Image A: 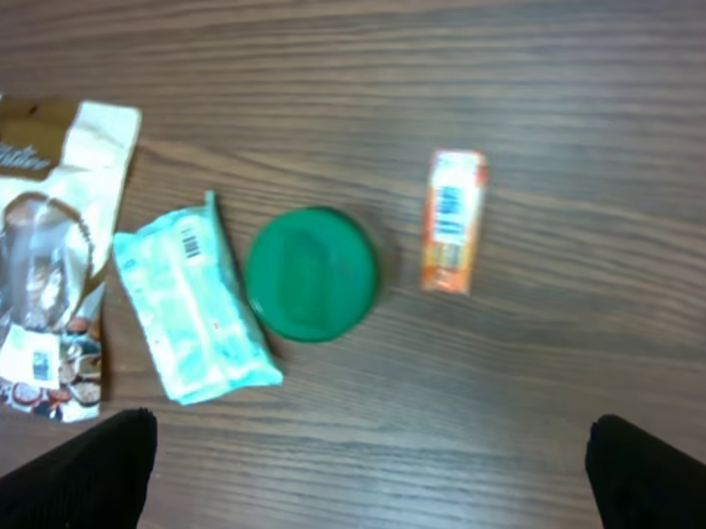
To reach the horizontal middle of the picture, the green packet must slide right.
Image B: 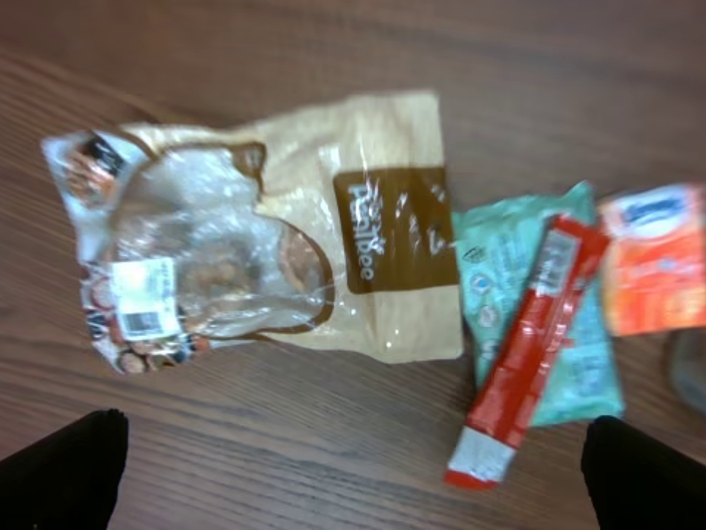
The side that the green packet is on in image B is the right.
